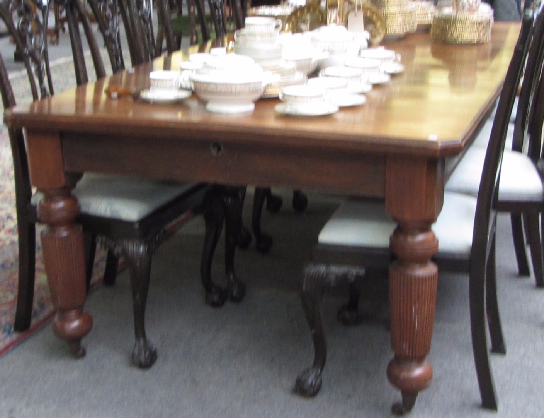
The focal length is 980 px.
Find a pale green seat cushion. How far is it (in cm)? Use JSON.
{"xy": [122, 196], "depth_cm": 323.5}
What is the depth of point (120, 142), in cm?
296.6
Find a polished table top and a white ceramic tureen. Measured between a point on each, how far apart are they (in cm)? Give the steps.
Polished table top: at (278, 156), depth ~ 282.5 cm
White ceramic tureen: at (230, 83), depth ~ 284.5 cm
Offset across the image ~ 25.5 cm
Depth offset = 284.5 - 282.5 = 2.0 cm
Straight-line distance = sqrt(offset across the image**2 + depth offset**2) = sqrt(25.5**2 + 2.0**2) = 25.6 cm
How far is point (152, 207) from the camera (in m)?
3.228
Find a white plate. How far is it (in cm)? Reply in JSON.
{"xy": [307, 109], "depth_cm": 283.9}
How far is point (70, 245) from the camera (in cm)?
316.8
